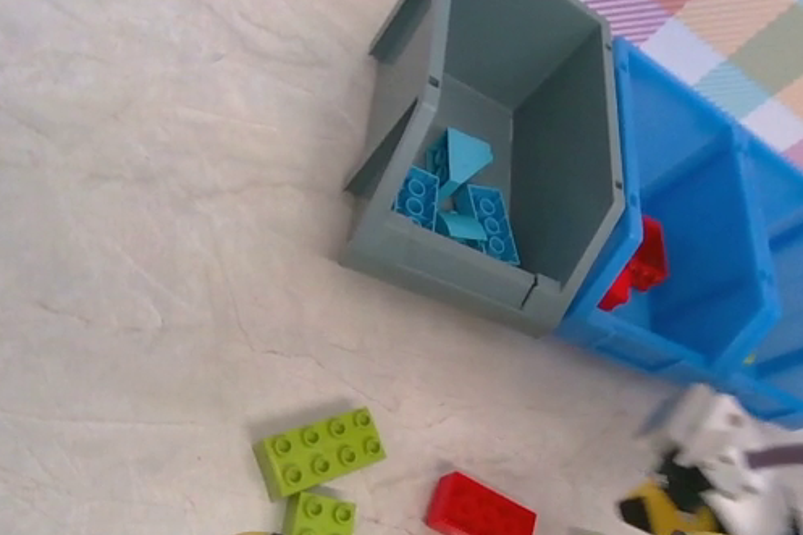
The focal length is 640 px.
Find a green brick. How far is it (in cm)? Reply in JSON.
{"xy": [301, 458], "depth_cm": 32.9}
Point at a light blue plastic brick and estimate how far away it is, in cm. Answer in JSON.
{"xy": [416, 199], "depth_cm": 43.2}
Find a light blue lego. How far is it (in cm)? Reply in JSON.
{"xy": [456, 155], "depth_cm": 45.8}
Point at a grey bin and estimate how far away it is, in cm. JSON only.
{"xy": [488, 54], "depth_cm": 51.8}
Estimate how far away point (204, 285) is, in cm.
35.5
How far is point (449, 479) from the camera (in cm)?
37.4
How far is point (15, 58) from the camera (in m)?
0.341
